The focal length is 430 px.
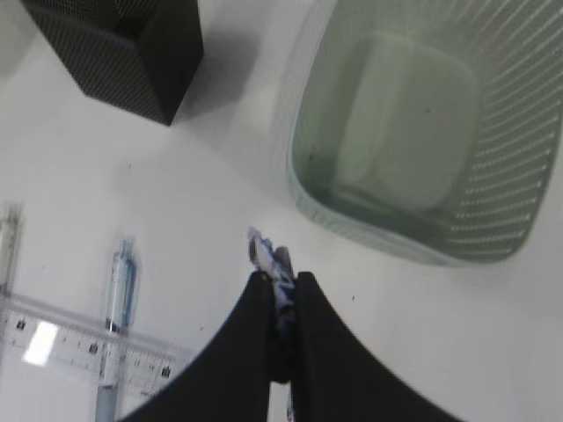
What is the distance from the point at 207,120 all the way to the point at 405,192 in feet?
0.546

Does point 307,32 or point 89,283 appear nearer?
point 89,283

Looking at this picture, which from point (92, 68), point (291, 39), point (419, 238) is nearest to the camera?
point (92, 68)

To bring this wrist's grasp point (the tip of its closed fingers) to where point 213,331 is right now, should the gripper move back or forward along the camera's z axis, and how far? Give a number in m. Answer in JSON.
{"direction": "forward", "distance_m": 0.185}

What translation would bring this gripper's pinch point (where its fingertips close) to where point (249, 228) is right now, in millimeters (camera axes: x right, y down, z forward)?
(-24, 0, 205)

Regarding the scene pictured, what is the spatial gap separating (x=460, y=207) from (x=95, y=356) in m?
0.277

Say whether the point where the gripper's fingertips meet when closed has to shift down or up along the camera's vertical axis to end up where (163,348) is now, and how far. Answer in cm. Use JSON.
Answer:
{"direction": "down", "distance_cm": 8.1}

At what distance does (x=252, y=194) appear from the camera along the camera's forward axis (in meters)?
0.332

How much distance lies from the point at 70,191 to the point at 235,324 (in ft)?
0.916

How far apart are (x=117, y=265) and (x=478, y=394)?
27.1cm

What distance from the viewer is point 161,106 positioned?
1.046 feet

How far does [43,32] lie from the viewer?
0.273 m

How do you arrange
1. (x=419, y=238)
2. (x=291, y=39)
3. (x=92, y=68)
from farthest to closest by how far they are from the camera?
(x=291, y=39), (x=419, y=238), (x=92, y=68)

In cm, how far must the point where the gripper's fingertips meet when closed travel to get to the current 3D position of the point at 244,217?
20.9

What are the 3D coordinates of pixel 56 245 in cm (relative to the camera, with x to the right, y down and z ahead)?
(-16.3, 3.7, 31.3)

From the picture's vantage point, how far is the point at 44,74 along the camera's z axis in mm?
345

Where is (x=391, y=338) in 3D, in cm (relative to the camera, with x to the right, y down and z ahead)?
(7.9, 10.4, 31.3)

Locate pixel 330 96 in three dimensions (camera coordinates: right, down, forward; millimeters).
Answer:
(38, -79, 345)

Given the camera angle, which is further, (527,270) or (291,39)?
(291,39)

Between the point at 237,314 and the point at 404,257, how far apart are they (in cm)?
24.7

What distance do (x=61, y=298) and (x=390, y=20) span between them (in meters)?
0.327

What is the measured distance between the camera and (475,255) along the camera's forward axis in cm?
27.6

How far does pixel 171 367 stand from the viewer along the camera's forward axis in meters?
0.296

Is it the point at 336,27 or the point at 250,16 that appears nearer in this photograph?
the point at 336,27

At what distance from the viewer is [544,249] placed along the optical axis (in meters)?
0.338

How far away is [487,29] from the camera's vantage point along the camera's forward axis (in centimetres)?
33.3

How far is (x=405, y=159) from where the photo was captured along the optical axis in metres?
0.340
